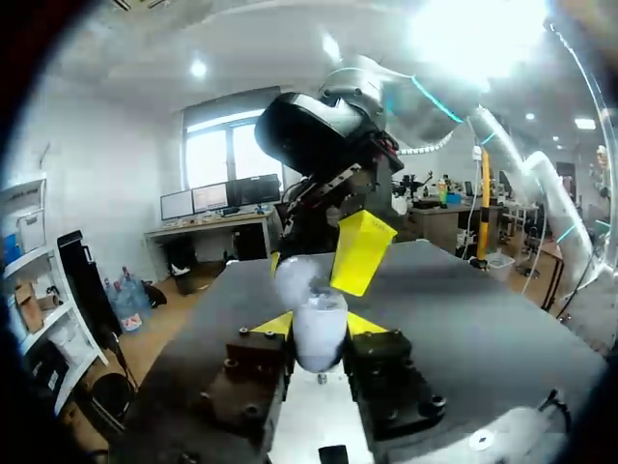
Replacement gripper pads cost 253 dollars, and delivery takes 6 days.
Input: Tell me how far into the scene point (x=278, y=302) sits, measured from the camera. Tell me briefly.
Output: The camera sees point (x=278, y=302) at a depth of 0.4 m.
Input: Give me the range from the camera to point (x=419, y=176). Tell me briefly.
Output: The distance from the camera to point (x=419, y=176) is 2.5 m.
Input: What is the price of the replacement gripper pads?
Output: 253 dollars
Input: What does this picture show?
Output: A gripper with yellow-tipped fingers holds a pale, rounded object over a dark table, with robot arms and a lab-like room behind it.
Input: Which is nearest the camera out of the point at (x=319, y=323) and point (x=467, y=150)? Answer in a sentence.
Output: Depth-wise, of the point at (x=319, y=323) and point (x=467, y=150), the nearer is the point at (x=319, y=323).
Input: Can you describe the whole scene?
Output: The view looks out over a dark tabletop in a bright room with white walls, where a gripper holds a pale object and another robot arm with a yellow-tipped gripper reaches in. Monitors stand on a desk by a window in the background, and shelves and large water bottles are on the left. More robot arms and cluttered work tables are on the right.
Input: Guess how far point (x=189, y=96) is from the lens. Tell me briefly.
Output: The photo places point (x=189, y=96) at a depth of 1.9 m.
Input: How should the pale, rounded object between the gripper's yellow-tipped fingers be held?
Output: Gently, with even pressure from both sides
